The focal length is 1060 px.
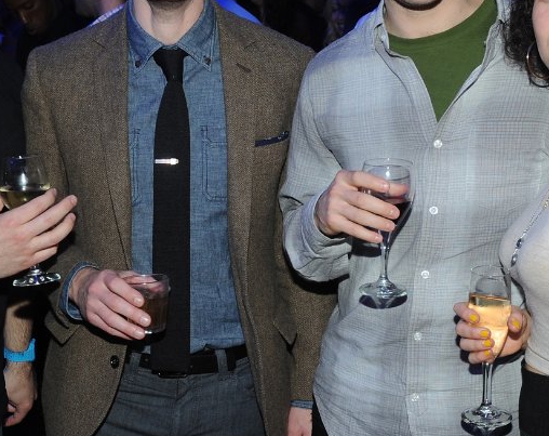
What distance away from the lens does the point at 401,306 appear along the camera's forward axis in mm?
2200

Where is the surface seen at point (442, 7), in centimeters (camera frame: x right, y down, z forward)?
(34, -43, 224)

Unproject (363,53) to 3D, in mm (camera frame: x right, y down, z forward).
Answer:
(182, -342, 2277)

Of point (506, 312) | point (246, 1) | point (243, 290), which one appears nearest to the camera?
point (506, 312)

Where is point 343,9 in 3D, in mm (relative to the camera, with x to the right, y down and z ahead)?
(402, -1256, 6564)

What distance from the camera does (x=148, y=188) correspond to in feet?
7.64

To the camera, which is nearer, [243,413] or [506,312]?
[506,312]

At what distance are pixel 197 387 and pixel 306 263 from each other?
0.38 metres

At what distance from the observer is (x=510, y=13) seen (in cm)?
215

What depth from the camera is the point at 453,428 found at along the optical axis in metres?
2.15

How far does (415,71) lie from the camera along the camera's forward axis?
7.25ft

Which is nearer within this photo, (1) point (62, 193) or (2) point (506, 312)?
(2) point (506, 312)

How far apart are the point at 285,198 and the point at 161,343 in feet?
1.42

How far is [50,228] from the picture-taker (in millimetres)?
2011

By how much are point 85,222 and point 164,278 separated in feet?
1.11

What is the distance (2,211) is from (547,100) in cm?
109

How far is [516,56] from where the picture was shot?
2.16m

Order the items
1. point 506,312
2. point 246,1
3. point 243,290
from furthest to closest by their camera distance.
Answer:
1. point 246,1
2. point 243,290
3. point 506,312

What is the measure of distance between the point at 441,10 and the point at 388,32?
12cm

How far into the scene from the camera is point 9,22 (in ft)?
21.8

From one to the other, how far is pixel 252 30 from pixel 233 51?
0.09 metres

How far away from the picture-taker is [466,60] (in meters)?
2.25
